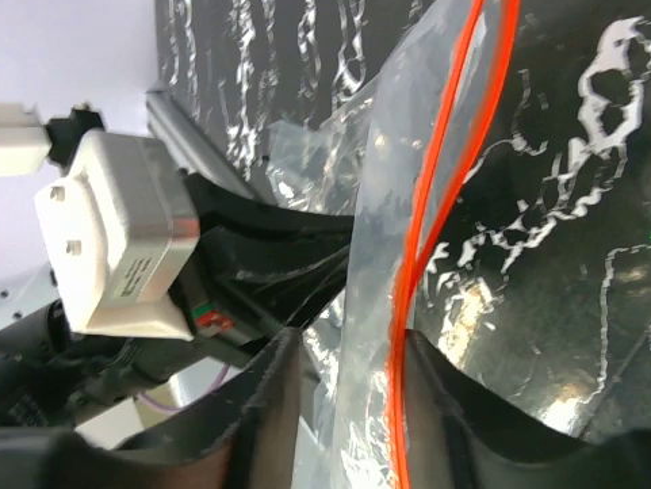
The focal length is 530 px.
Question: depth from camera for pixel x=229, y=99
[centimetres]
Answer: 46.8 centimetres

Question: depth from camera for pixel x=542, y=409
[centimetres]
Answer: 22.7 centimetres

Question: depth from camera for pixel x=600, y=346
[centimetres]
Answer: 19.6 centimetres

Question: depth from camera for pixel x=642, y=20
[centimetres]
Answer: 16.3 centimetres

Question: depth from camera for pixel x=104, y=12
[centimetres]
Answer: 62.5 centimetres

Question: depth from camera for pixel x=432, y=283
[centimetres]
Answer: 27.7 centimetres

